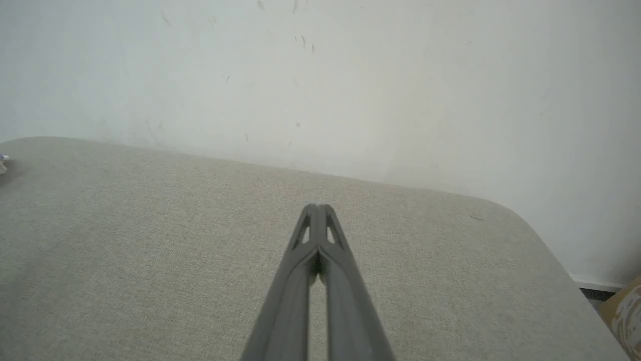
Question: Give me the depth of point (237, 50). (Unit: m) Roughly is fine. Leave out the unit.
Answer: 0.49

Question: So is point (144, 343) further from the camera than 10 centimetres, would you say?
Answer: yes

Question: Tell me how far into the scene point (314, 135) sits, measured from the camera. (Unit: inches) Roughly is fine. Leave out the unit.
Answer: 22

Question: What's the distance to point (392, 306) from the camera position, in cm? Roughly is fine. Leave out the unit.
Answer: 24

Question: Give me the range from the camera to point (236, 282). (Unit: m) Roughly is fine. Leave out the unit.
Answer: 0.25

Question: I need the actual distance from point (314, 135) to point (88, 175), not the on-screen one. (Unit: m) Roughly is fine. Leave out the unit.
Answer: 0.41

